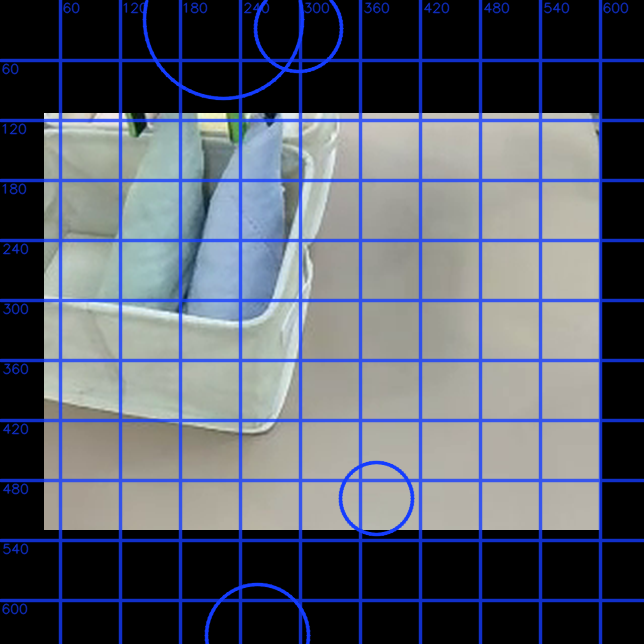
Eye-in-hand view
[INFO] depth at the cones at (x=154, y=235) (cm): 60.6
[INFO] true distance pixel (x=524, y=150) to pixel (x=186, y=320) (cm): 57.5
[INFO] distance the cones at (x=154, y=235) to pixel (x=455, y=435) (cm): 31.2
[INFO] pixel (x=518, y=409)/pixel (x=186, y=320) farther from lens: pixel (x=518, y=409)
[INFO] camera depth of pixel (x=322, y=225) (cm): 78.9
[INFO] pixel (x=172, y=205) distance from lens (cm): 60.8
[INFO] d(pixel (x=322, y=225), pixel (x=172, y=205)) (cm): 22.1
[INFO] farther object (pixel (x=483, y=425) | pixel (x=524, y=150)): pixel (x=524, y=150)
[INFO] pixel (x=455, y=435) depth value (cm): 63.3
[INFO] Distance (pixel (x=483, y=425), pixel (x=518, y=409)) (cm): 4.1
